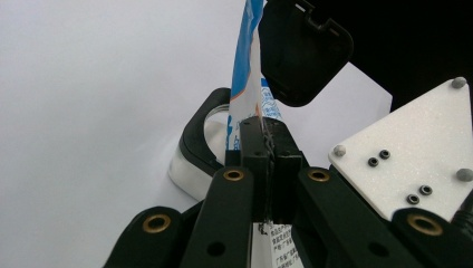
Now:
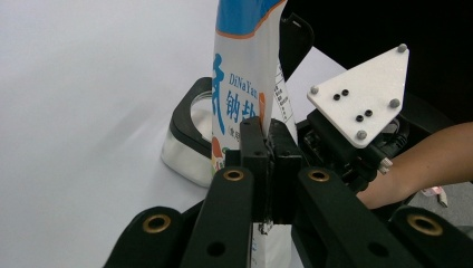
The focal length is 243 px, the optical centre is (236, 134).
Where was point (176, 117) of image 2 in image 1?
[188, 136]
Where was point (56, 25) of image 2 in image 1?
[65, 22]
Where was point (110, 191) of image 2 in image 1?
[111, 211]
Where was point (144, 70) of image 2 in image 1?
[155, 75]
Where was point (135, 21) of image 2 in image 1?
[149, 21]
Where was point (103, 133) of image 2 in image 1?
[106, 144]
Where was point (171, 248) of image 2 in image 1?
on the gripper
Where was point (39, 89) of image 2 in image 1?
[41, 93]
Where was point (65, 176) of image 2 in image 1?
[61, 193]
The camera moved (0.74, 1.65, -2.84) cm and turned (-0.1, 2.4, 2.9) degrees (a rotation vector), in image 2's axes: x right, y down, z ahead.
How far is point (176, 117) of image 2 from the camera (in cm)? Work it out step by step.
In image 1: (188, 136)
Lens distortion: small
Without the rotation = (188, 136) rotated by (0.1, -2.4, -2.9) degrees = (177, 138)
Disparity in y = 138 - 117 = 21 px
Pixels from centre = 138 - 134 = 4 px
Depth = (focal length * move down - pixels from centre * move ahead) / disparity = (243 * 1.65 - 4 * (-2.84)) / 21 = (400.95 - (-11.36)) / 21 = 412.31 / 21 = 19.6 cm
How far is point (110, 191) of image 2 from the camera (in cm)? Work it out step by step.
In image 1: (111, 211)
Lens distortion: small
Without the rotation = (111, 211) rotated by (0.1, -2.4, -2.9) degrees = (102, 219)
Disparity in y = 219 - 191 = 28 px
Pixels from centre = 219 - 134 = 85 px
Depth = (focal length * move down - pixels from centre * move ahead) / disparity = (243 * 1.65 - 85 * (-2.84)) / 28 = (400.95 - (-241.4)) / 28 = 642.35 / 28 = 22.9 cm
